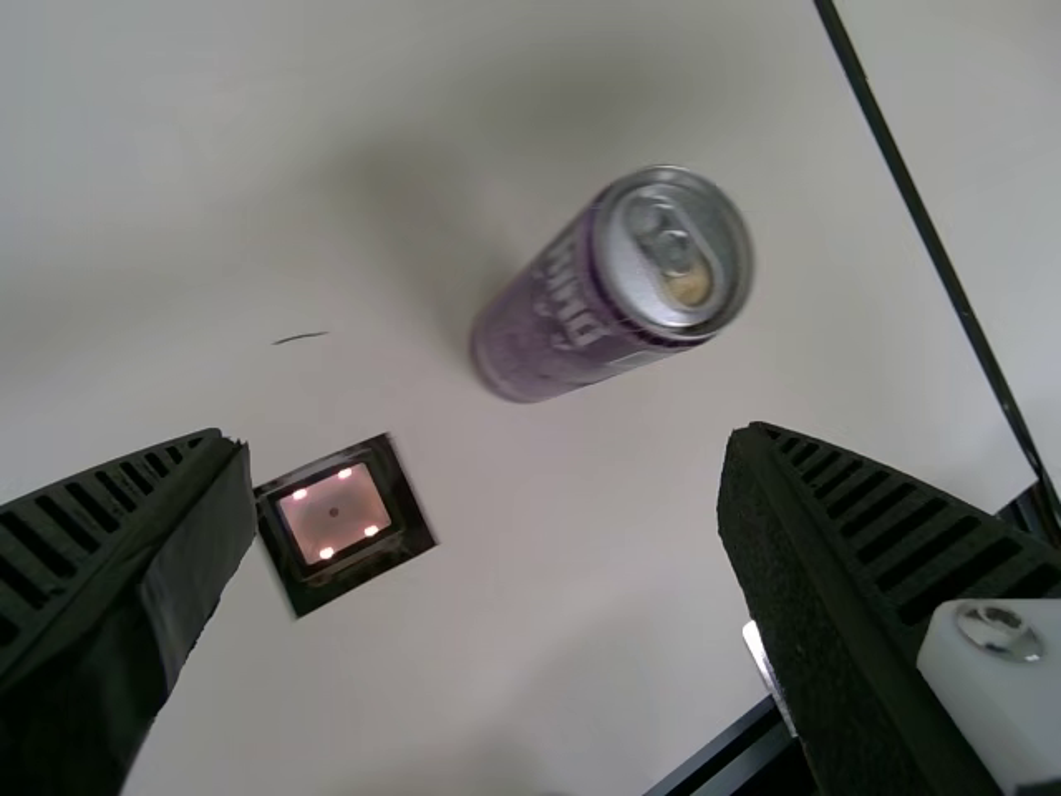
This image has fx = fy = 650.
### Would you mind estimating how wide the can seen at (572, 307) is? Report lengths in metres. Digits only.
0.06

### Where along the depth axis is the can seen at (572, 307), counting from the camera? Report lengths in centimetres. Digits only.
22

